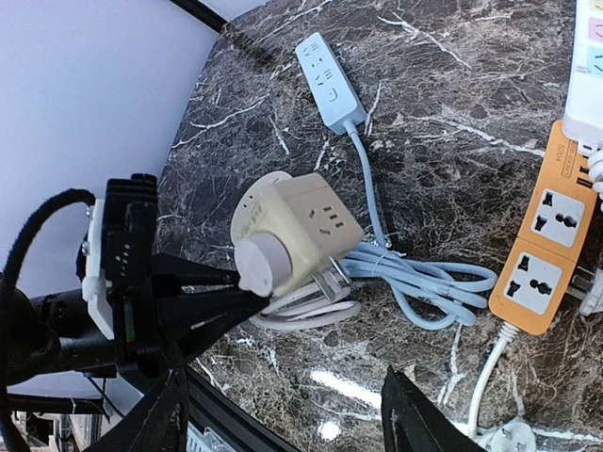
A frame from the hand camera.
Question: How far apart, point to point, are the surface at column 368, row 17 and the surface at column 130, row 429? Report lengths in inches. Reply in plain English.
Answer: As the crow flies, the surface at column 368, row 17 to the surface at column 130, row 429 is 19.0 inches.

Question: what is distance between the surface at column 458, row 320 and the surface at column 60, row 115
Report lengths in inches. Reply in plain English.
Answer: The distance of the surface at column 458, row 320 from the surface at column 60, row 115 is about 28.0 inches.

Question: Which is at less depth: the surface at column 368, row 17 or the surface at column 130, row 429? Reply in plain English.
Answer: Weighing the surface at column 368, row 17 against the surface at column 130, row 429 for camera distance, the nearer is the surface at column 130, row 429.

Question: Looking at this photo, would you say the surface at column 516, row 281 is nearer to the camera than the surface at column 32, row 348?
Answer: No

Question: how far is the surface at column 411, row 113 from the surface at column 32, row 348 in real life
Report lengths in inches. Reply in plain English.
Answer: The surface at column 411, row 113 lies at a distance from the surface at column 32, row 348 of about 14.7 inches.

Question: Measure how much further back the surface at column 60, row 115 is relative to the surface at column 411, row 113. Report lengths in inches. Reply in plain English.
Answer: The surface at column 60, row 115 sits deeper in the scene than the surface at column 411, row 113, by 7.8 inches.

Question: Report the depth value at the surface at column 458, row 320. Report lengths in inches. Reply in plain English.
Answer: The range from the camera to the surface at column 458, row 320 is 8.4 inches.

